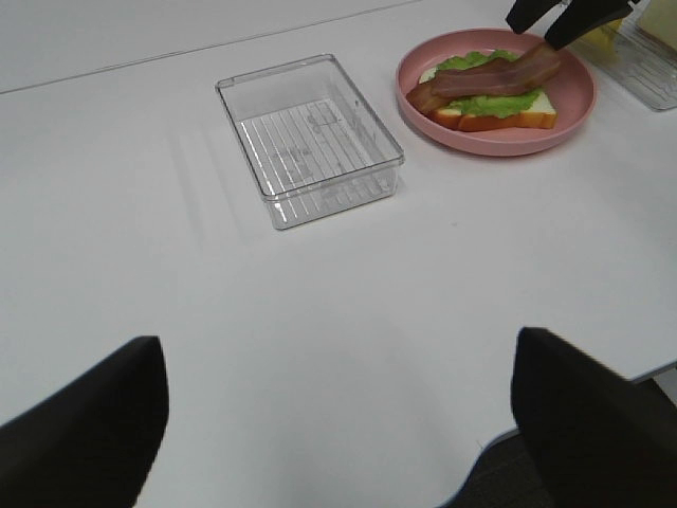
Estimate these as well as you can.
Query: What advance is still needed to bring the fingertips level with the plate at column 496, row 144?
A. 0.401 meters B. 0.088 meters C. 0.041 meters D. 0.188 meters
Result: A.
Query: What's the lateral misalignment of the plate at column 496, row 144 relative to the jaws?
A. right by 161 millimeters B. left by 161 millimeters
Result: A.
